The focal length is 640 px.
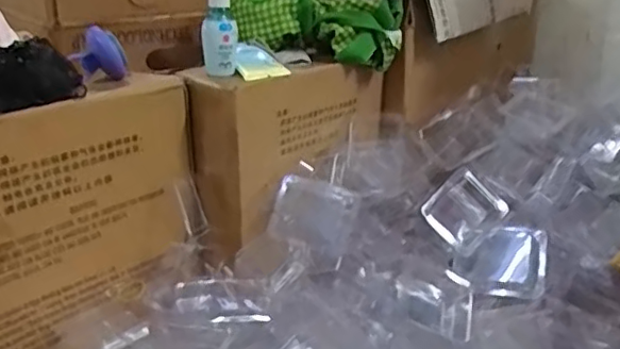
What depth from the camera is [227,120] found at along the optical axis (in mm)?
728

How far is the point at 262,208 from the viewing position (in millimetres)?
770

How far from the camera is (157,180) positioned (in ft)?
2.37

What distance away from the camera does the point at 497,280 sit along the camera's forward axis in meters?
0.70

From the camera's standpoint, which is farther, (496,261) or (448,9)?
(448,9)

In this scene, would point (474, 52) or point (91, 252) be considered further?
point (474, 52)

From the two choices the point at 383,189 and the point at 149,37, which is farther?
the point at 149,37

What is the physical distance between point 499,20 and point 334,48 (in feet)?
0.97

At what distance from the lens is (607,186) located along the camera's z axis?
2.621 ft

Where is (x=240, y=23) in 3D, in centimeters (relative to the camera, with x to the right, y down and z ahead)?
(-9.1, -19.6, 84.2)

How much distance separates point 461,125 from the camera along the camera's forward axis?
83.4 cm

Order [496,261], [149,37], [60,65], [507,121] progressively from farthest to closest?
[149,37] → [507,121] → [496,261] → [60,65]

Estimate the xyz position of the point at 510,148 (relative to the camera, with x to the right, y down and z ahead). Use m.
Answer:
(0.249, -0.032, 0.796)

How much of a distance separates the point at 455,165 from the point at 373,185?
10.3 cm

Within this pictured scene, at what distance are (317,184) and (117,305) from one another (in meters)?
0.26

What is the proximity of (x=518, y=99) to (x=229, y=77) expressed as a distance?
36.4cm

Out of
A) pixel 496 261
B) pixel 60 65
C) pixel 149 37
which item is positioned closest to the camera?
pixel 60 65

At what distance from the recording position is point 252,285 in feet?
2.31

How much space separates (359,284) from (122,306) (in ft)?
0.87

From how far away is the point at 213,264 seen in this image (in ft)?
2.49

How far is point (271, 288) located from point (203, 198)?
0.15 meters

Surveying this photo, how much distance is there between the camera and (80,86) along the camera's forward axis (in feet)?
2.12

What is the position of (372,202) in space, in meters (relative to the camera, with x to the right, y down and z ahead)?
(0.073, 0.033, 0.750)
